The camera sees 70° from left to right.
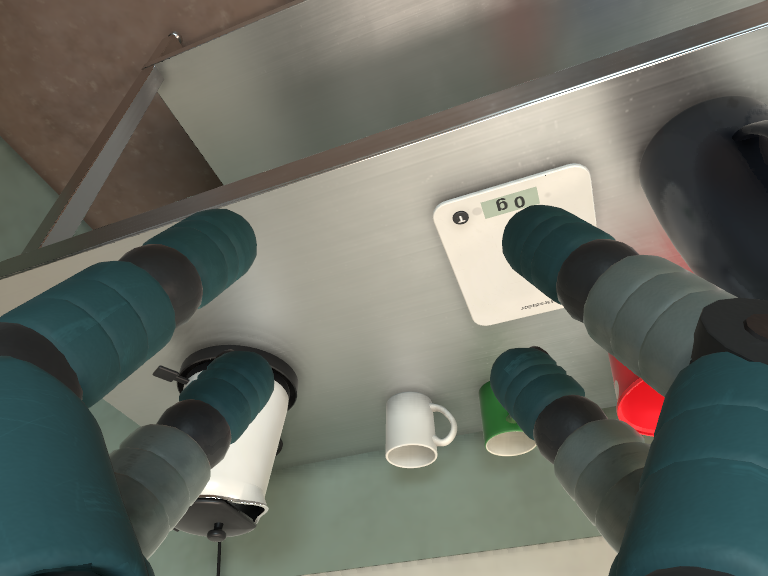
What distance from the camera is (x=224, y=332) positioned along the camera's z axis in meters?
0.776

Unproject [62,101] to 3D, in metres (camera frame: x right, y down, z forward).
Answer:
(-0.865, -0.502, 1.480)

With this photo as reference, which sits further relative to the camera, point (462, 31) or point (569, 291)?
point (462, 31)

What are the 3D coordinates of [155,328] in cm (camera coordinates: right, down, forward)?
(-3.7, 0.7, 8.9)

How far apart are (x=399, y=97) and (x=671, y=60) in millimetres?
833

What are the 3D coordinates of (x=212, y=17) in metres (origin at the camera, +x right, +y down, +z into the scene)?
(-0.414, -0.653, 1.327)

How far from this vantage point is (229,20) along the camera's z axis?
4.373 feet

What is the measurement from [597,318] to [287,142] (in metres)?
1.338

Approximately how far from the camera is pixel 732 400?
6.0cm

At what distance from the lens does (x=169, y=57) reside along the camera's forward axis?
47.13 inches

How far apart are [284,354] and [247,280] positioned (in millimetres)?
159

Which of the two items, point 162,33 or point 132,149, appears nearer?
point 162,33

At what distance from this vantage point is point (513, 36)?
117.0 centimetres

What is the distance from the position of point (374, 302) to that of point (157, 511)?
635 millimetres

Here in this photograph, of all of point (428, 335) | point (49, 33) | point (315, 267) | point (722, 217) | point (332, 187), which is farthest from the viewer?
point (49, 33)

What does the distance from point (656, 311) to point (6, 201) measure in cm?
181.5

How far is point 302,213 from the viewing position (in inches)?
24.54

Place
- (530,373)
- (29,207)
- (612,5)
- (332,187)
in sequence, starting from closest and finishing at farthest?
(530,373) → (332,187) → (612,5) → (29,207)

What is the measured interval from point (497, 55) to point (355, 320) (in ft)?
2.498

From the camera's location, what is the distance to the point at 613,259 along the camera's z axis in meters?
0.094

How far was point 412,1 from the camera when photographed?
111.8 centimetres

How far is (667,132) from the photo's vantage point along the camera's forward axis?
1.747ft

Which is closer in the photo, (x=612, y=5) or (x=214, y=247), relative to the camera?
(x=214, y=247)
